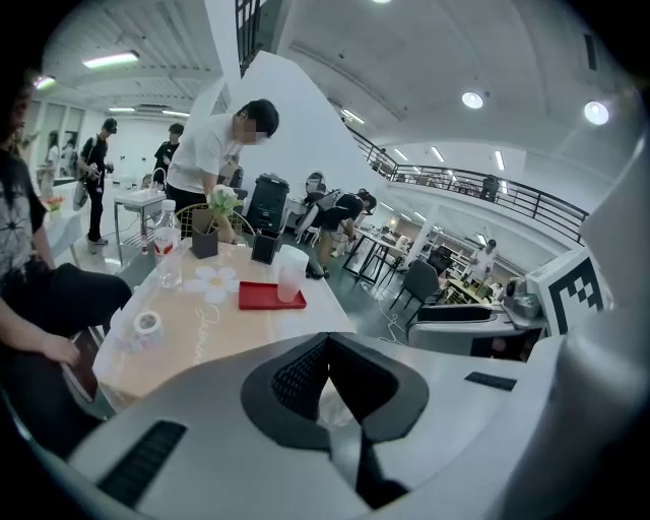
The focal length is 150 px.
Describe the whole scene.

A wide-angle view from a gripper shows a table with several small items on it, in a large white room with a railed upper level. A person in a white shirt leans over the far side of the table, and another person sits at the left. More people, desks and chairs are in the background.

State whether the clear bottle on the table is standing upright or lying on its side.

Standing upright.

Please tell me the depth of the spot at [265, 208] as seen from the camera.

245 cm

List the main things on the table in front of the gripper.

The table holds a clear bottle, a red tray, a translucent cup, a roll of tape, a flower in a dark holder and a small dark box-like object.

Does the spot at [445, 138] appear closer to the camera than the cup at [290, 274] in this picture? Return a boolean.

false

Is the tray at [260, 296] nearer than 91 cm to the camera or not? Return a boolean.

true

